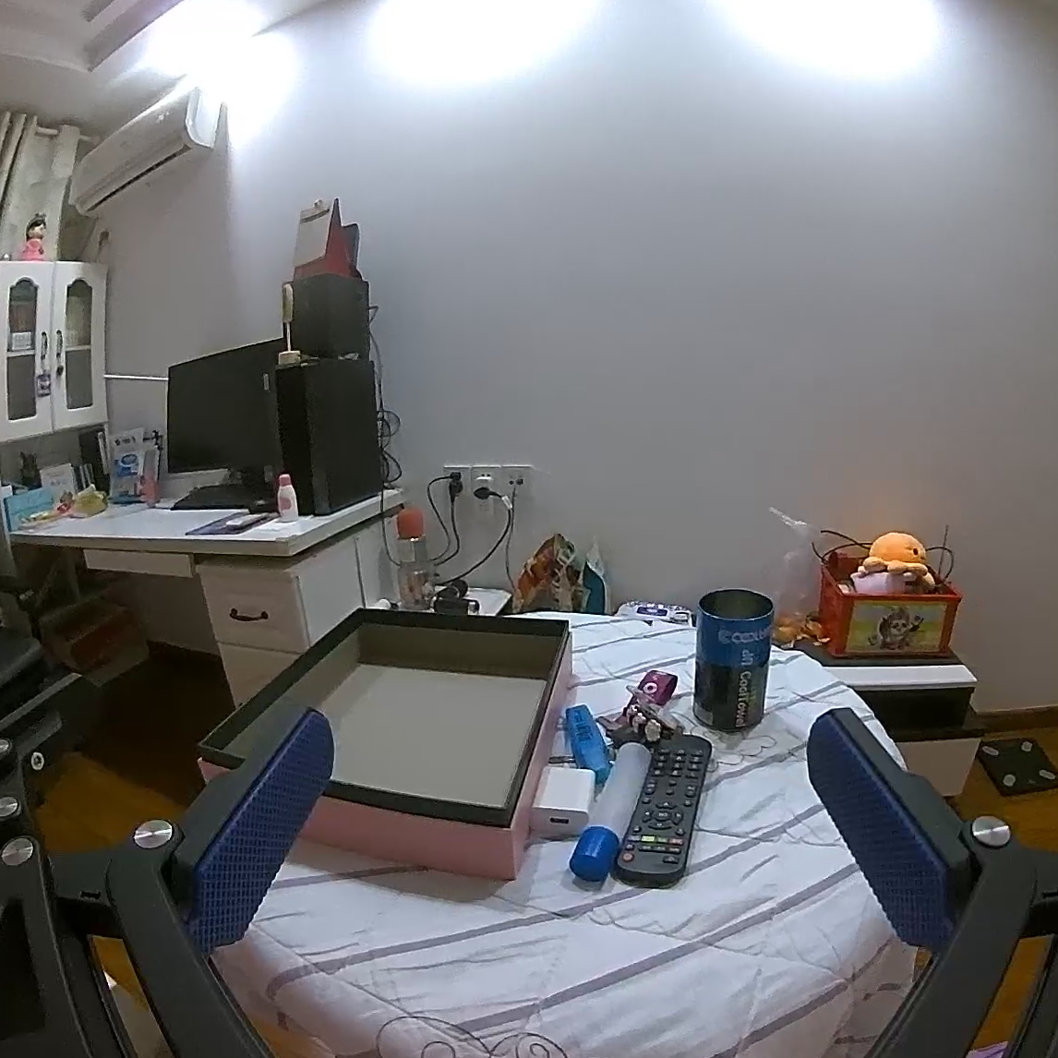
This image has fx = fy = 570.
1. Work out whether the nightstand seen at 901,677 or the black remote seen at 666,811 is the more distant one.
nightstand
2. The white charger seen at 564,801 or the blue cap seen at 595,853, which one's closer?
blue cap
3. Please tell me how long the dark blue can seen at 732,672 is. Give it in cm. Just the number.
12.6
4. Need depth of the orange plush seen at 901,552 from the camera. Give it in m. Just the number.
1.169
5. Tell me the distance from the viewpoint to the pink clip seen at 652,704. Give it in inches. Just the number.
18.6
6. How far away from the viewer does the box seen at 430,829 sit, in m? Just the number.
0.301
